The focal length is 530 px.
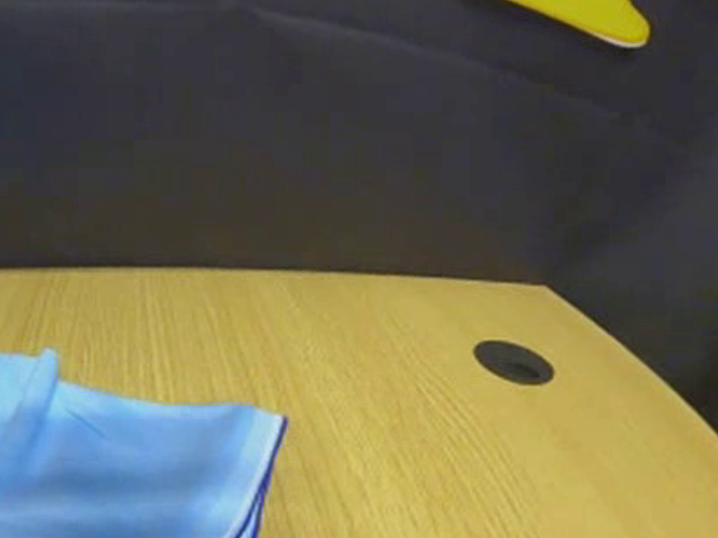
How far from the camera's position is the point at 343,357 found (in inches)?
12.55

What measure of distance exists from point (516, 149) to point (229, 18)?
24.7 cm

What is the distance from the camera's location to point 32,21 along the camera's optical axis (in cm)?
23.2

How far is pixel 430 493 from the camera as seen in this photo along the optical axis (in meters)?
0.221

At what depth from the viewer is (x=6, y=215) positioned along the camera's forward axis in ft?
1.030

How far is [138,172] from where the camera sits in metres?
0.333

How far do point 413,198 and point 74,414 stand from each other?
315 millimetres

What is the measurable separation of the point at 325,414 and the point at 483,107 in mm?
290

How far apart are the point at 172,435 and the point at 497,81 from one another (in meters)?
0.366

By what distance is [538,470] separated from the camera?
0.263 m

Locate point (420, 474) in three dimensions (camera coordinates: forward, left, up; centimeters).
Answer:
(23.2, -3.5, -10.4)

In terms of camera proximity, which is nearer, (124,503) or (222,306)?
(124,503)

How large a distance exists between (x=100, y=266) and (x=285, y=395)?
20.7 cm

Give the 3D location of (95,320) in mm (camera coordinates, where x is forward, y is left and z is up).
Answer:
(294, 161, -34)

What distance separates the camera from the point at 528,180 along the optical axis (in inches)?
17.24

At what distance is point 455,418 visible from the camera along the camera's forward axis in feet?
0.946

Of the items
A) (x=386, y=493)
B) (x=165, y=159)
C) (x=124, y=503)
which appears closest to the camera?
(x=124, y=503)

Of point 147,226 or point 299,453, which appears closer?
point 299,453

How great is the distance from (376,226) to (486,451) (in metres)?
0.228

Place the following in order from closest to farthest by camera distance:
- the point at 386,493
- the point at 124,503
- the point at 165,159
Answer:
the point at 124,503, the point at 386,493, the point at 165,159

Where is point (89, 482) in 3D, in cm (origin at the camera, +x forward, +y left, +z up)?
(15.8, 9.5, -8.7)

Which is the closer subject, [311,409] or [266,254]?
[311,409]

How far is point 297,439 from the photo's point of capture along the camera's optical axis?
23.3cm
